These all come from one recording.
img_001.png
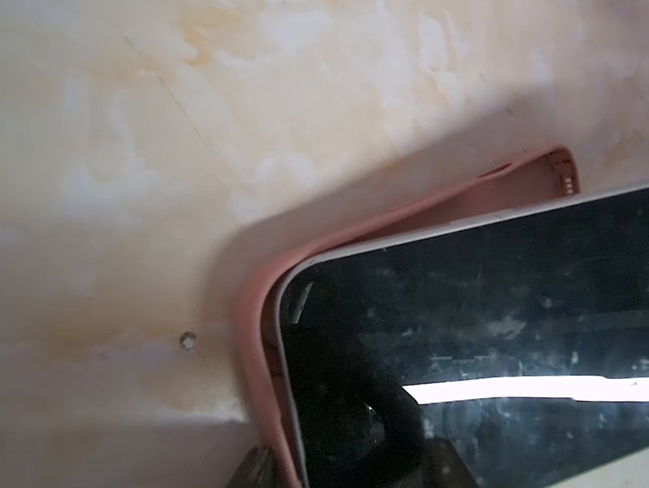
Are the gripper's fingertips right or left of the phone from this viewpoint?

left

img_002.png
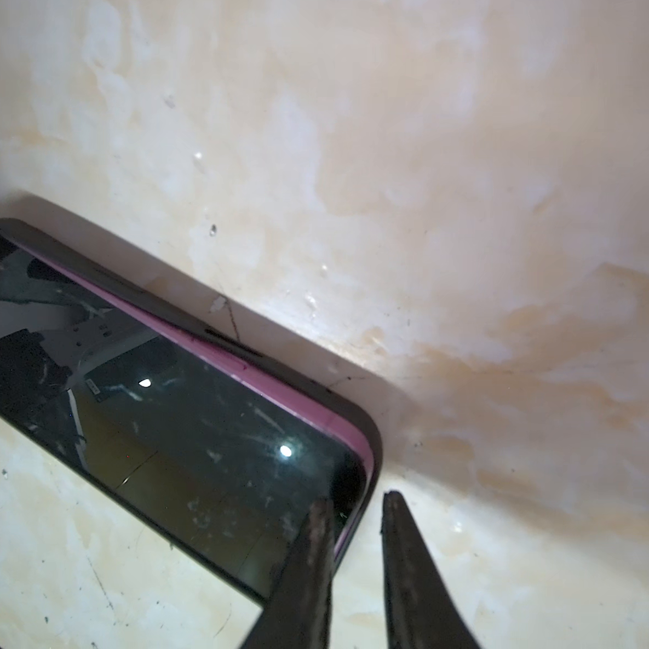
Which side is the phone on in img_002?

left

